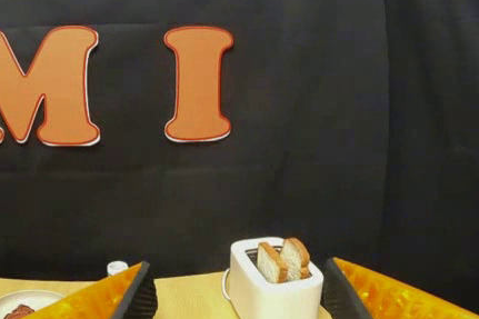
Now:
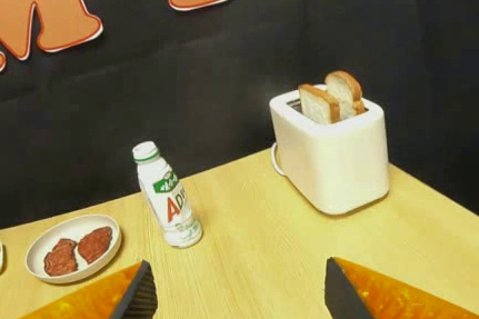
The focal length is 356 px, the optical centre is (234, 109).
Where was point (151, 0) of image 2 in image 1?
[149, 124]
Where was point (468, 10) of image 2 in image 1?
[431, 179]
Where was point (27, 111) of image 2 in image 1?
[12, 187]
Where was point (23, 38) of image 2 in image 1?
[25, 124]
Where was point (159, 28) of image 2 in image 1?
[149, 150]
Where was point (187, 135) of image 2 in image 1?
[153, 246]
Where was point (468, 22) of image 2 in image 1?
[428, 189]
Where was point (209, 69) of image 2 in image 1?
[185, 194]
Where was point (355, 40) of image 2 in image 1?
[320, 197]
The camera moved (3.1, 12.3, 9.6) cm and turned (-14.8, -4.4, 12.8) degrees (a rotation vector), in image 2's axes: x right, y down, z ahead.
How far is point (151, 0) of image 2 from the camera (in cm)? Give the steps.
In image 1: (149, 124)
Lens distortion: too large to triangulate
Depth ≈ 70.3 cm
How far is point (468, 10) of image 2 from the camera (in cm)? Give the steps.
In image 1: (431, 179)
Lens distortion: too large to triangulate
Depth ≈ 60.4 cm
